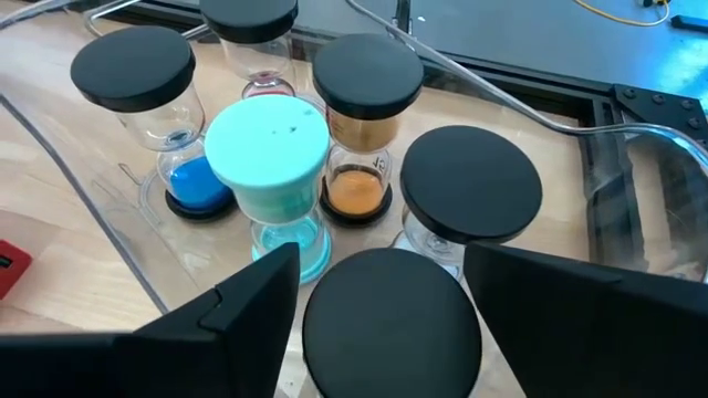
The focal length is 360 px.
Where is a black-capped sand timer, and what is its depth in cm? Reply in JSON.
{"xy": [470, 180], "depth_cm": 11.7}
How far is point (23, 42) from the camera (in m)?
0.305
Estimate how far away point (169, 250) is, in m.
0.209
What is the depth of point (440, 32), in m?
0.355
